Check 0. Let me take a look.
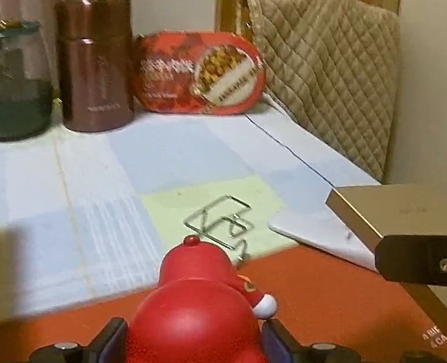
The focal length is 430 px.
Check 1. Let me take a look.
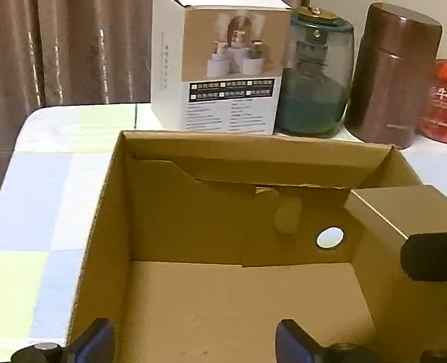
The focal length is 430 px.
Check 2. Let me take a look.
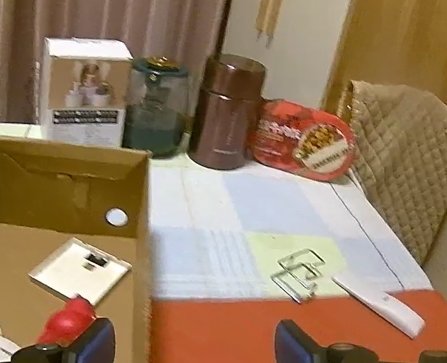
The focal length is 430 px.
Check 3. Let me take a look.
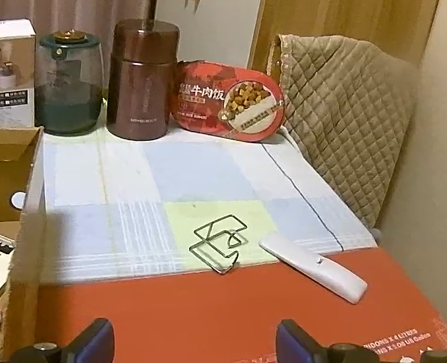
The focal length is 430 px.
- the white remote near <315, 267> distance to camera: 50 cm
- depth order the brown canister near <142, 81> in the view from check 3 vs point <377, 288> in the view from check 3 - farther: the brown canister near <142, 81> in the view from check 3
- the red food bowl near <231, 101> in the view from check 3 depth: 76 cm
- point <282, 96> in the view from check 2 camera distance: 111 cm
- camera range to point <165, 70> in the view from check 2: 70 cm
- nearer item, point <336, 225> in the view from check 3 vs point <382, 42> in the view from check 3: point <336, 225> in the view from check 3
